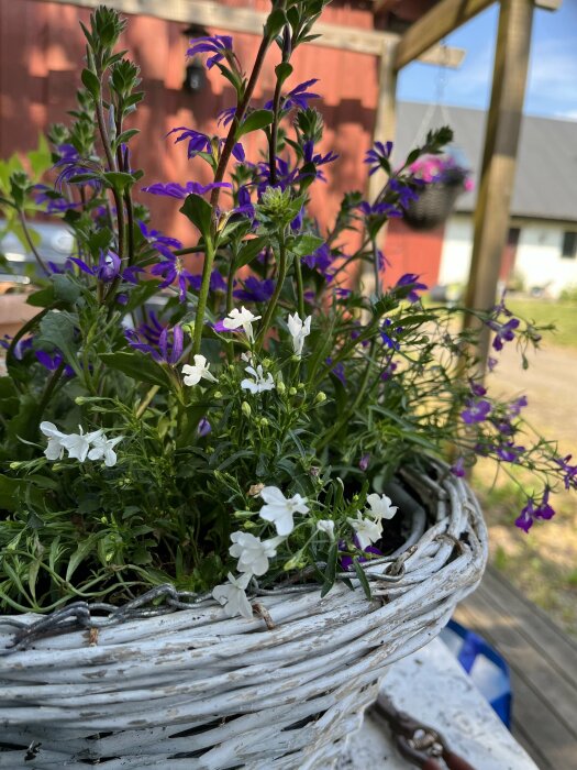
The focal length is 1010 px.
**Question:** With the blue plastic object at (481, 667) as zero, what's the depth of the outdoor lamp fixture at (195, 64)?
Options: 1.48 metres | 0.82 metres | 0.25 metres | 0.45 metres
**Answer:** 1.48 metres

**Question:** Say the depth of point (62, 19).
Options: 1.47 metres | 2.91 metres
**Answer:** 2.91 metres

**Question:** What distance is point (351, 14) from the camera at?
Options: 0.30 metres | 3.13 metres | 0.66 metres | 1.44 metres
**Answer:** 3.13 metres

**Question:** Looking at this photo, what's the depth of point (101, 646)?
Options: 3.50 metres | 0.74 metres | 1.61 metres
**Answer:** 0.74 metres

